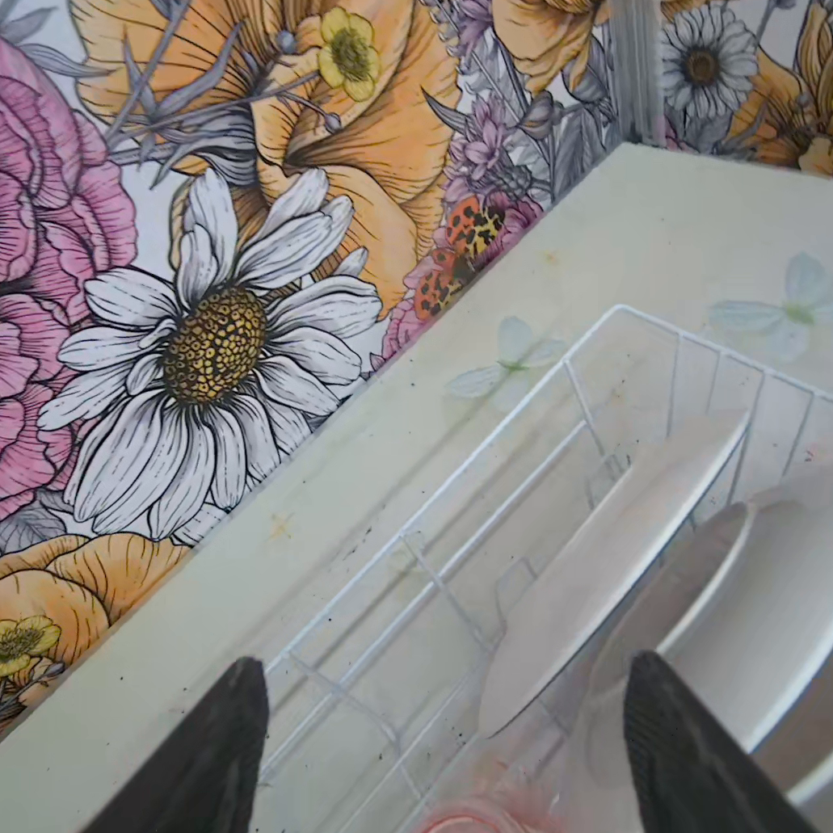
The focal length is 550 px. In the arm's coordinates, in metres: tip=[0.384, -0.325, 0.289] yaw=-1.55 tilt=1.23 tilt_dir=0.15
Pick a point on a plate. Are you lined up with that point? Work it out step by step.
Plate: pixel (638, 515)
Spot straight below the gripper: (587, 811)
Offset right in the picture ~ 0.042 m
Offset up in the picture ~ 0.085 m
Picture right, in the arm's axes = (cos(yaw), sin(yaw)) = (cos(-1.55), sin(-1.55)) = (0.021, -1.000)
Picture up, in the arm's axes = (-sin(yaw), cos(yaw)) = (1.000, 0.021)
Move = offset right * picture right + offset up * picture up = 0.042 * (0.021, -1.000) + 0.085 * (1.000, 0.021) = (0.086, -0.040) m
New position = tip + move = (0.384, -0.325) + (0.086, -0.040) = (0.470, -0.365) m
Length of the move = sqrt(0.086**2 + (-0.040)**2) = 0.095 m
Lined up (within 0.02 m)? 0.095 >= 0.02, so no
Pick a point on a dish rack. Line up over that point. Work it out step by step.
Dish rack: pixel (374, 748)
Spot straight below the gripper: (587, 811)
Offset right in the picture ~ -0.148 m
Offset up in the picture ~ 0.048 m
Picture right, in the arm's axes = (cos(yaw), sin(yaw)) = (cos(-1.55), sin(-1.55)) = (0.021, -1.000)
Picture up, in the arm's axes = (-sin(yaw), cos(yaw)) = (1.000, 0.021)
Move = offset right * picture right + offset up * picture up = -0.148 * (0.021, -1.000) + 0.048 * (1.000, 0.021) = (0.045, 0.149) m
New position = tip + move = (0.384, -0.325) + (0.045, 0.149) = (0.429, -0.176) m
Length of the move = sqrt(0.045**2 + 0.149**2) = 0.156 m
Lined up to begin with (within 0.02 m)? 0.156 >= 0.02, so no
